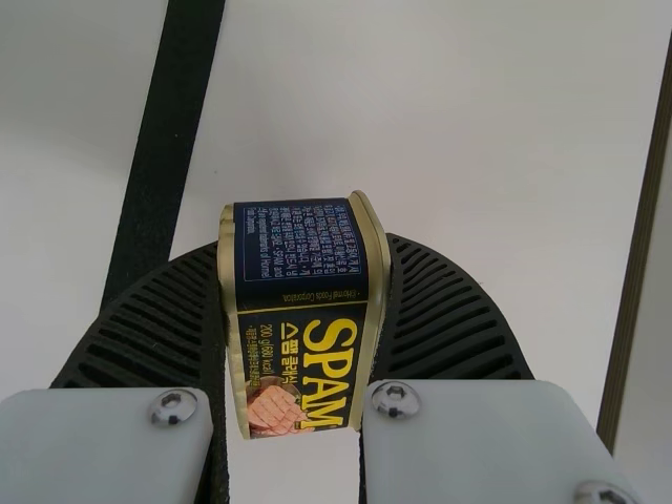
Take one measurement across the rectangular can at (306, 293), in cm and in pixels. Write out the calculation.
Actual span ≈ 7.7 cm
Endpoints: (298, 200), (320, 431)
Apparent span = √((320 − 298)² + (431 − 200)²) = 232 px
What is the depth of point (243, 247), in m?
0.110
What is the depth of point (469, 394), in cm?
6.6
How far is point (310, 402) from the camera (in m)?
0.129
